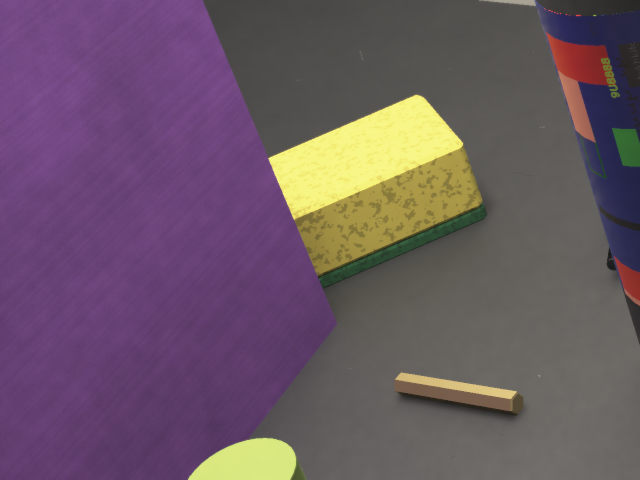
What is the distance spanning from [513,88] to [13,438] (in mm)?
383

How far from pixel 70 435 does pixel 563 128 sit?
0.317 meters

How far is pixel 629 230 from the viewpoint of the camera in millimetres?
474

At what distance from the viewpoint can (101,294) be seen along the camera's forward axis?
51.7 cm

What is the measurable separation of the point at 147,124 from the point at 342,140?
6.81 inches

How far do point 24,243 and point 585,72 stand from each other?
190 mm

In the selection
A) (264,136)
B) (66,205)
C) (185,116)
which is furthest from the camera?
(264,136)

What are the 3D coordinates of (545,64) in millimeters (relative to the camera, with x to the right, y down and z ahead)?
(120, -93, 786)

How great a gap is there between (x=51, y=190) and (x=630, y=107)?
193 millimetres

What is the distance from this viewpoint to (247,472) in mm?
363

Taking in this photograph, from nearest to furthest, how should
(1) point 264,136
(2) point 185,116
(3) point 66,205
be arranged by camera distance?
(3) point 66,205 < (2) point 185,116 < (1) point 264,136

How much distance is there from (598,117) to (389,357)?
17.6 centimetres

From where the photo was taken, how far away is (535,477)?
0.502m

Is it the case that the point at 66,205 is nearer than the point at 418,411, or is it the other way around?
the point at 66,205

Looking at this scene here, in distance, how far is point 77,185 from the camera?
0.508 metres

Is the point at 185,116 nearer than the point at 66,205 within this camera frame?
No

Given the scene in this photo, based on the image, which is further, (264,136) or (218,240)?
(264,136)

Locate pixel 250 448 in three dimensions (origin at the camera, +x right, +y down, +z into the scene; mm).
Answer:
(-17, 52, 371)

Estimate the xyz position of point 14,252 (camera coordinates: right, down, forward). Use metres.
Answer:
(-0.100, 0.004, 0.484)

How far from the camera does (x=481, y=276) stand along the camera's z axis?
0.625 meters

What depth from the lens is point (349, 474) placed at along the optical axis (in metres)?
0.540

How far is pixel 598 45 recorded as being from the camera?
437 mm

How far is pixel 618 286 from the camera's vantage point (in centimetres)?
58.3
